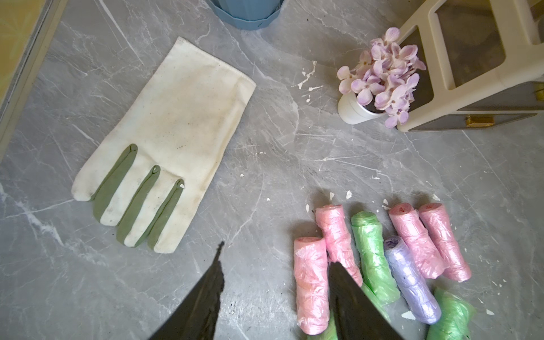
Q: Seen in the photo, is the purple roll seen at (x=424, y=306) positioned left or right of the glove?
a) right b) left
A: a) right
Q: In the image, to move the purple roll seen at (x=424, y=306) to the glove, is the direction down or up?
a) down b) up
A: b) up
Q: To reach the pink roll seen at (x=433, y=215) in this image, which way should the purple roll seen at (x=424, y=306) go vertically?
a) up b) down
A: a) up
